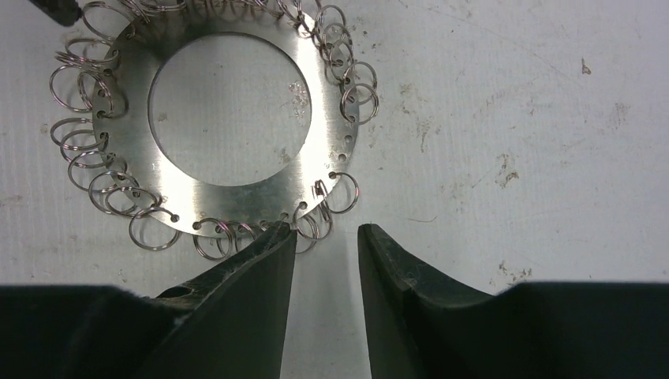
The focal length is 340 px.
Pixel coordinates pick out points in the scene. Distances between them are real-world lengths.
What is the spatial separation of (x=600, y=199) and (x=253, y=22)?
0.243 m

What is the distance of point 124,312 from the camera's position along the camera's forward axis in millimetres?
34

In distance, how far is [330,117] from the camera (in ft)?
0.641

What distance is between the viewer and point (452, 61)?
0.212 meters

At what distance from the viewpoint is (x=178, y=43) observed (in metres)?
0.186

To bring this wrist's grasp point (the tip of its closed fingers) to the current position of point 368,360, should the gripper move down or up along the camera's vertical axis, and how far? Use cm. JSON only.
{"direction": "down", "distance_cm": 7.5}

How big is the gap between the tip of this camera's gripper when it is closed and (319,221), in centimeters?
4.0

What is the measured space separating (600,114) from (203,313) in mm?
275

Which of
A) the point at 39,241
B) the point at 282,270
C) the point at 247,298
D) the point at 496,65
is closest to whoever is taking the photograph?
the point at 247,298

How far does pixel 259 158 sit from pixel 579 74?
0.713 ft

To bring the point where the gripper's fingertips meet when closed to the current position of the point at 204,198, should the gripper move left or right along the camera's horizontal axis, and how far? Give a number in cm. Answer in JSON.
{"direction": "left", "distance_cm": 6.4}

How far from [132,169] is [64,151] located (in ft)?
0.113

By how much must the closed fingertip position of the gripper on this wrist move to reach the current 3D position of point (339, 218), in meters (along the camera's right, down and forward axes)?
(0.007, -0.002, 0.042)

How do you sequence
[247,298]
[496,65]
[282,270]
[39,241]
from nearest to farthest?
[247,298]
[282,270]
[39,241]
[496,65]

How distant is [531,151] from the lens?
215 millimetres

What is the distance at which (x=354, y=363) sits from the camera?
0.185 meters

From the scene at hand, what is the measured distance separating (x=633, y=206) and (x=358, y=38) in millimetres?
211

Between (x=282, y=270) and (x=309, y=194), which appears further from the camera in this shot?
(x=309, y=194)

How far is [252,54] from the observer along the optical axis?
193 millimetres

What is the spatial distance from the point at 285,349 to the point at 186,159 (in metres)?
0.114

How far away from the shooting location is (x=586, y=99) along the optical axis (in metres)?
0.225

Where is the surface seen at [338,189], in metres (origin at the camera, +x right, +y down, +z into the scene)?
(0.004, 0.001, 0.193)

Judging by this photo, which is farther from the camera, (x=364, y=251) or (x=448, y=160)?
(x=448, y=160)

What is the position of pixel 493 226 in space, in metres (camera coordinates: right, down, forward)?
(0.097, 0.022, 0.206)

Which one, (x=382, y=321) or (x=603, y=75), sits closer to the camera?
(x=382, y=321)

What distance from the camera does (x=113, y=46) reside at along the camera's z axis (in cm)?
18.0

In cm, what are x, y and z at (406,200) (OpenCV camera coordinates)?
(4.3, 0.7, 19.8)
